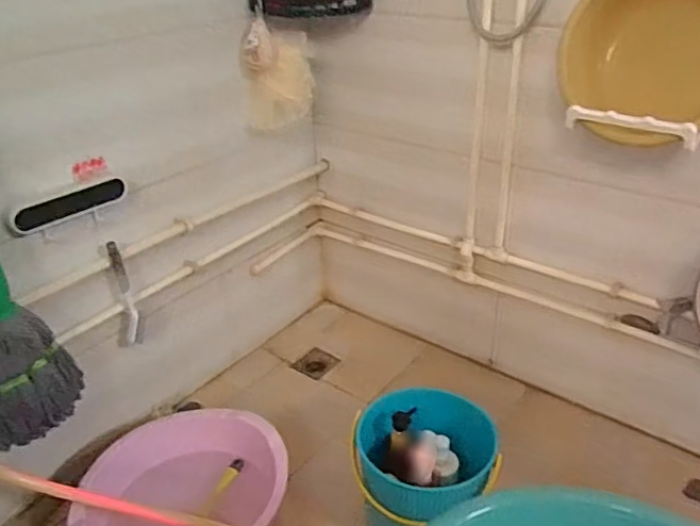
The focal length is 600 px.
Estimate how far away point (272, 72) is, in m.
1.427
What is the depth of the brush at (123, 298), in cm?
127.2
